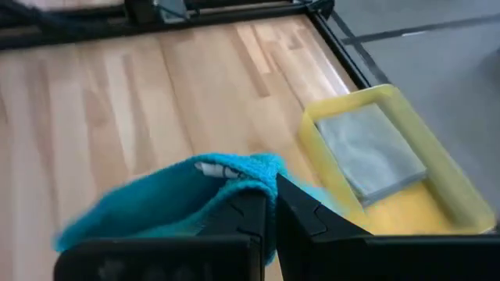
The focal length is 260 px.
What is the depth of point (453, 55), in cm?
206.8
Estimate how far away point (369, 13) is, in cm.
217.0
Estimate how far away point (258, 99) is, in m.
0.460
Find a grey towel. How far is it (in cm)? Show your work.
Location: (380, 165)
Edges: (350, 111), (396, 191)
Size in the image = sqrt((396 - 350)**2 + (191 - 111)**2) = 92 px
Physical size ~ 15.1 cm
Depth = focal length * physical size / size in the image = 260 * 15.1 / 92 = 42.7 cm
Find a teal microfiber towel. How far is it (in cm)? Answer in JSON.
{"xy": [162, 206], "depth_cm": 9.7}
